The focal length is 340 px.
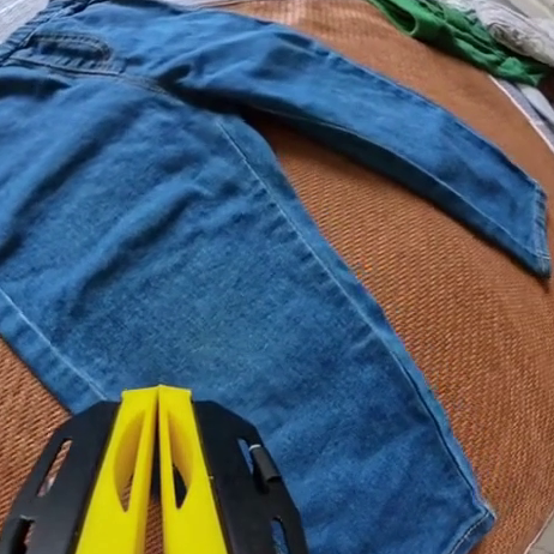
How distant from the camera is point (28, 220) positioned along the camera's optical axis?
0.734 ft

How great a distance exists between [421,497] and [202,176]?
11.99 inches

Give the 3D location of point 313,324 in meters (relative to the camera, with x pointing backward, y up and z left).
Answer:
(-0.248, -0.033, -0.027)

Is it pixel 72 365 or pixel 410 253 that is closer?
pixel 72 365

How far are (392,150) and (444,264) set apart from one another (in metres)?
0.120

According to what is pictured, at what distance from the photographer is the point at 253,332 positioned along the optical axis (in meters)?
0.234

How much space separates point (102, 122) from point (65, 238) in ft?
0.400

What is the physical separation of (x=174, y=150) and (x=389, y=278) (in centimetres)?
20.5

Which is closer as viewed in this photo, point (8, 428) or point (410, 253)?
point (8, 428)

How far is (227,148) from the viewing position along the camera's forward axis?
291mm

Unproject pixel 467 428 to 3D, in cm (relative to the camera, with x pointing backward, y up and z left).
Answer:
(-26.7, -11.4, -17.7)

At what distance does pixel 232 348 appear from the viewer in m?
0.225

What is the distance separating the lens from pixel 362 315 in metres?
0.264

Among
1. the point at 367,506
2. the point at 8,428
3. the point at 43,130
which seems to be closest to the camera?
the point at 8,428

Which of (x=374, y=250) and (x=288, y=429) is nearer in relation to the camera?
(x=288, y=429)

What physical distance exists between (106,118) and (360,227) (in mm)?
241

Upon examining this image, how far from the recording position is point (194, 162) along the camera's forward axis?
0.915ft

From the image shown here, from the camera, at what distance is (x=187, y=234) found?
25.2 cm

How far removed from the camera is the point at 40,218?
0.227 meters

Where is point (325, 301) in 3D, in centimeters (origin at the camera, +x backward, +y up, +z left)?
(-25.9, -1.7, -3.6)

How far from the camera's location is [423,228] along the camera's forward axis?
1.114 ft

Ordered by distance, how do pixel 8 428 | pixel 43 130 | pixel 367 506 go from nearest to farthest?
1. pixel 8 428
2. pixel 367 506
3. pixel 43 130

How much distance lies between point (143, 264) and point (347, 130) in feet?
0.779
